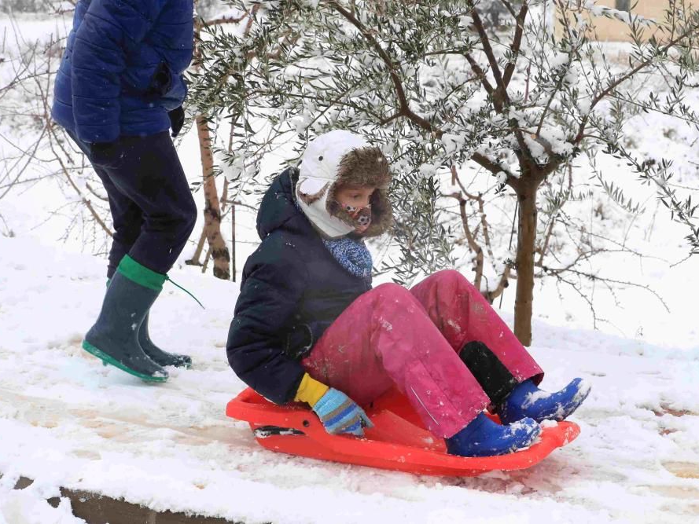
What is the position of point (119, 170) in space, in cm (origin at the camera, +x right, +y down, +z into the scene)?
(-83, -33, 292)

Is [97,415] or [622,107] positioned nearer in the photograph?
[97,415]

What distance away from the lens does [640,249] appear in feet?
33.9

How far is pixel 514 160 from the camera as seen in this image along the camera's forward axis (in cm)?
483

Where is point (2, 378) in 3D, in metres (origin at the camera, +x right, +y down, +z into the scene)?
(-1.31, 0.44, 3.07)

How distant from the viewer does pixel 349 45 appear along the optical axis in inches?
135

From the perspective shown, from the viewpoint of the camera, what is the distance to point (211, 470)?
2309mm

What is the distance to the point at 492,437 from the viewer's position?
2256mm

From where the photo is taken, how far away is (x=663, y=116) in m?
12.6

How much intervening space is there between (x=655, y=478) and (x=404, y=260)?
1703 millimetres

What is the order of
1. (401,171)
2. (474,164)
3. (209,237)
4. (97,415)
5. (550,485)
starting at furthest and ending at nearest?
(474,164) > (209,237) > (401,171) > (97,415) > (550,485)

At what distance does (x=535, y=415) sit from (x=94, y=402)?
1.53 metres

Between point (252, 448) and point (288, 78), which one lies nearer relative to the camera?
point (252, 448)

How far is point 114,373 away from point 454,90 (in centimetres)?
202

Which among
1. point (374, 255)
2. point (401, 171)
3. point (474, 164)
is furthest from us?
point (474, 164)

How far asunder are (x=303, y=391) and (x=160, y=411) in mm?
722

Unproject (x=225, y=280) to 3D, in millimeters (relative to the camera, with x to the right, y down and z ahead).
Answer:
(-780, 118, 5098)

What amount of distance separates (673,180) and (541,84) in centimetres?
864

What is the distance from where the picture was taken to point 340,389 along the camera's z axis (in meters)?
2.52

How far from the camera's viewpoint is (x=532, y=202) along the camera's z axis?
4.38m

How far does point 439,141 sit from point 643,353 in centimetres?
178

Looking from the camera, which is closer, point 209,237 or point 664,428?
point 664,428

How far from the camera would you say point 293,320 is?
2.54 metres
